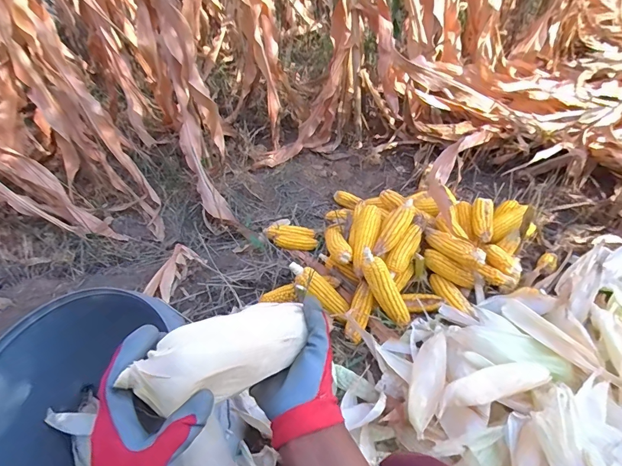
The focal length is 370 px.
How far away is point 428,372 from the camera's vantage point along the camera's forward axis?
73.7 centimetres

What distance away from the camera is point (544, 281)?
3.158 feet

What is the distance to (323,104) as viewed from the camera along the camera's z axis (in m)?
1.38

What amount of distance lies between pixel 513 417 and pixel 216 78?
6.485 feet

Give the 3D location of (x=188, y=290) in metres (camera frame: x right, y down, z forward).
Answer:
(-0.347, 0.162, 1.048)

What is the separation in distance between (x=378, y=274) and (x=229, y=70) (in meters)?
2.20

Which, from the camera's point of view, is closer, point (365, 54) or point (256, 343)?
point (256, 343)

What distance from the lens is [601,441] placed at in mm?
543

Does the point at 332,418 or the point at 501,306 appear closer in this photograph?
the point at 332,418

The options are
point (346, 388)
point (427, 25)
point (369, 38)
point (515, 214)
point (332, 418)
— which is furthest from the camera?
point (427, 25)

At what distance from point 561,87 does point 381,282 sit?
39.82 inches

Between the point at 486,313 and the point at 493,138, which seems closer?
the point at 486,313

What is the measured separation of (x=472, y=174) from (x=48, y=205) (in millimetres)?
1487

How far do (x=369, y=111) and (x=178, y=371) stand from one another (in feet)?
5.16

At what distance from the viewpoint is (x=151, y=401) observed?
292mm

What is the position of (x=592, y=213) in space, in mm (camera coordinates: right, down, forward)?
(853, -58, 1121)

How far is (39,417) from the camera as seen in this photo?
608mm

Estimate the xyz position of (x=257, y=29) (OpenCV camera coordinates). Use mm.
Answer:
(-189, -719, 1311)

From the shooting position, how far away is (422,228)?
0.97m

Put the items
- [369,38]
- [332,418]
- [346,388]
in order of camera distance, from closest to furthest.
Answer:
[332,418] → [346,388] → [369,38]

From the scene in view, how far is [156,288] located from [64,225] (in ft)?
1.63

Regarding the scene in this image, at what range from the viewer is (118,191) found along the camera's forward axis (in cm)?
144.7

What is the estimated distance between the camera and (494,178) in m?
1.31
